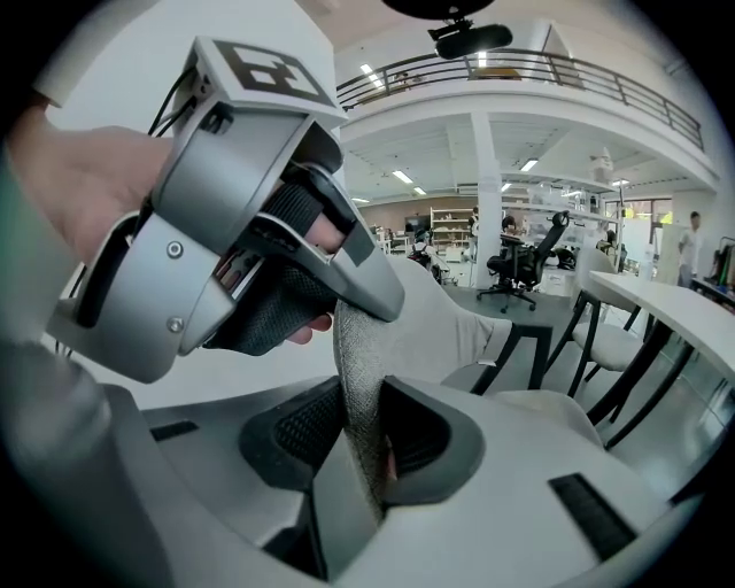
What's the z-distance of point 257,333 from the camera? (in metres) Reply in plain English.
I'd estimate 0.104 m.
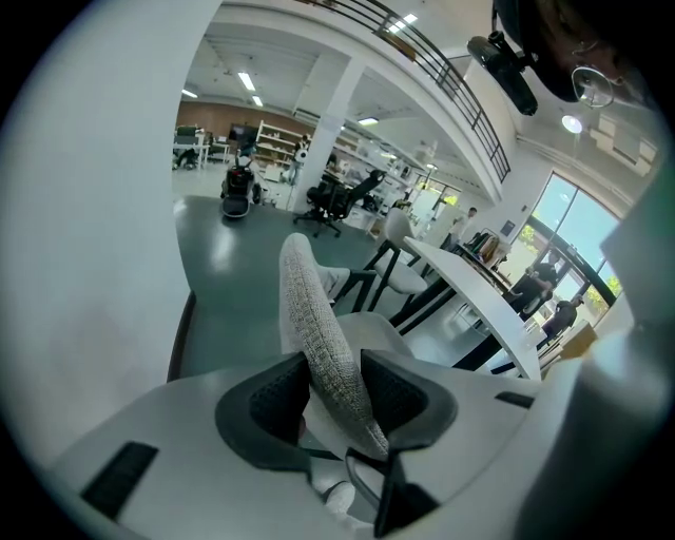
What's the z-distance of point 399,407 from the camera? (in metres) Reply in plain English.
I'd estimate 0.064 m.
